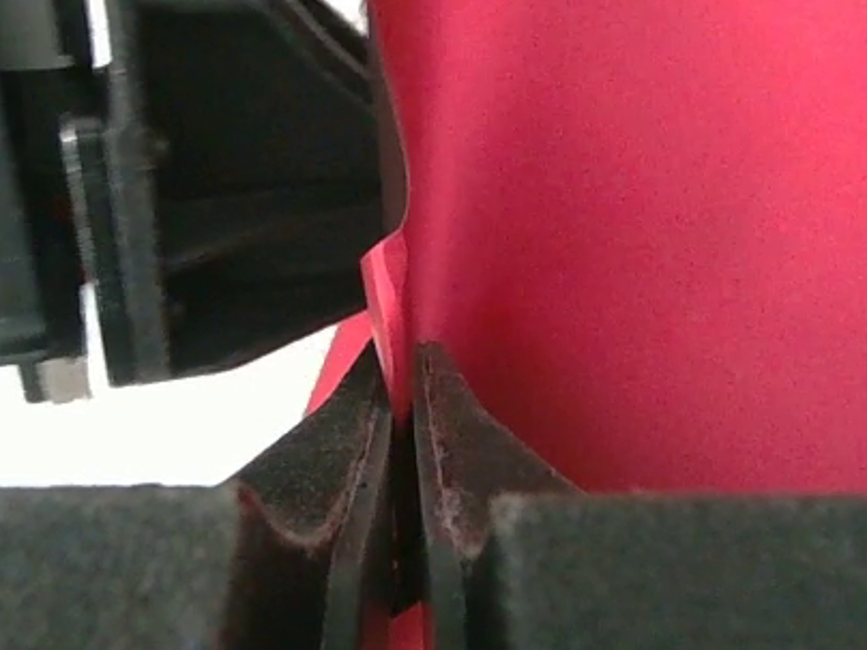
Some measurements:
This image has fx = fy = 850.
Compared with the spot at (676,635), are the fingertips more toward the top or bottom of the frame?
top
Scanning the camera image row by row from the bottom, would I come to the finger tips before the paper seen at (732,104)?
yes
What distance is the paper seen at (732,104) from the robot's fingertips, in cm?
7.9
